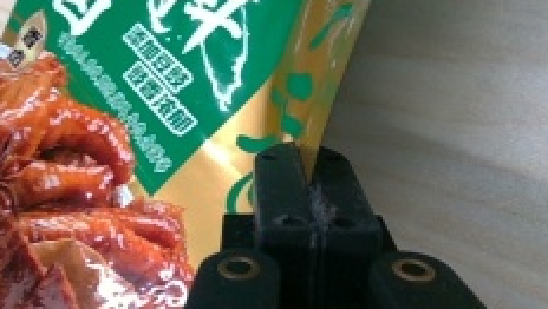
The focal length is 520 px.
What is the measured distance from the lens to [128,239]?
0.421ft

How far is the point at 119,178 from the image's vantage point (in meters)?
0.13

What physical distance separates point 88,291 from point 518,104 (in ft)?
0.36

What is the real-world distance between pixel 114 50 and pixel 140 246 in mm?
56

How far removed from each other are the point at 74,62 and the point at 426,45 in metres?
0.10

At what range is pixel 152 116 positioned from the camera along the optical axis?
0.13 meters

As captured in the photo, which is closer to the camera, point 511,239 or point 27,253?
point 511,239

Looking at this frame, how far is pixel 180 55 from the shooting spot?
5.29 inches

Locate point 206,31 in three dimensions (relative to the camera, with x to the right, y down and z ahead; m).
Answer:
(-0.018, -0.032, 0.133)

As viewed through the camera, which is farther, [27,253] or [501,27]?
[27,253]

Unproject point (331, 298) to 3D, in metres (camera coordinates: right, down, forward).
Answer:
(0.008, 0.021, 0.075)

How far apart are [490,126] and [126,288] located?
0.303 feet

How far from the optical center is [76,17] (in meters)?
0.15

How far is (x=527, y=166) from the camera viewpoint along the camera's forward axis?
0.343ft

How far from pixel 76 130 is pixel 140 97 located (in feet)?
0.07

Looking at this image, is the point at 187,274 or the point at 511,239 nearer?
the point at 511,239

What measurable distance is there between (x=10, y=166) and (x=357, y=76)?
10.5 centimetres

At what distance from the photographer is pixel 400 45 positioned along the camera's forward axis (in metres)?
0.12

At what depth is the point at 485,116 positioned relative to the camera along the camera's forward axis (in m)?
0.11

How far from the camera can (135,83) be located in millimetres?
137

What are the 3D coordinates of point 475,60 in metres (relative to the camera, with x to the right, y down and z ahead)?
(0.043, -0.020, 0.113)
